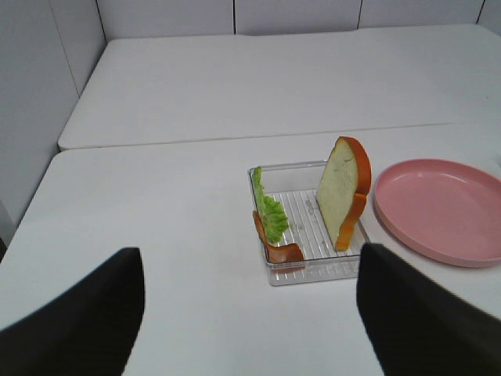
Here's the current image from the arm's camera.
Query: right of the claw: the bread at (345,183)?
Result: yep
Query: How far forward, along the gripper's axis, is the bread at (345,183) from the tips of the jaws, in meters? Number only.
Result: 0.356
